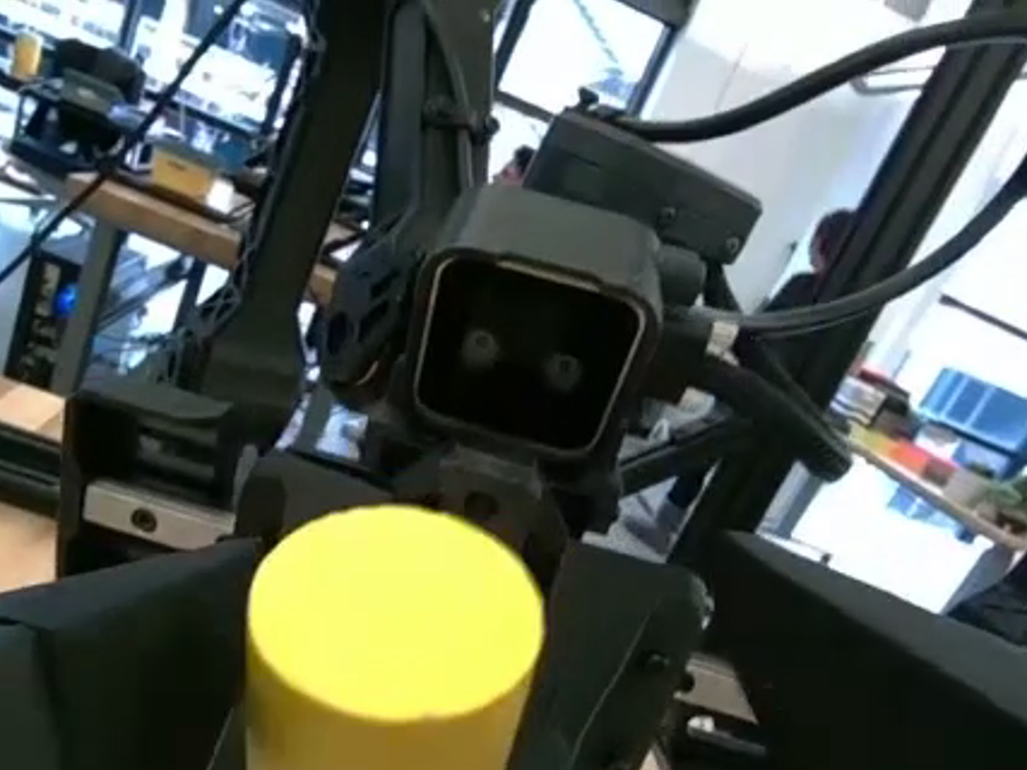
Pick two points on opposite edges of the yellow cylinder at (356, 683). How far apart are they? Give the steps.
Actual span ≈ 2.8 cm
Edges: (246, 683), (530, 683)
Span in the image = 530 − 246 = 284 px
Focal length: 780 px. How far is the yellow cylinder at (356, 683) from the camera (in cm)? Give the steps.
Depth = focal length × actual span / span in the image = 780 × 2.8 / 284 = 7.7 cm
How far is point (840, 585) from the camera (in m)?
0.085
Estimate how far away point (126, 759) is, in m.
0.070
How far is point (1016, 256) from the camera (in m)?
4.233
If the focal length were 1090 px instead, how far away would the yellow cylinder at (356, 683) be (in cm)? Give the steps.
Depth = focal length × actual span / span in the image = 1090 × 2.8 / 284 = 10.7 cm
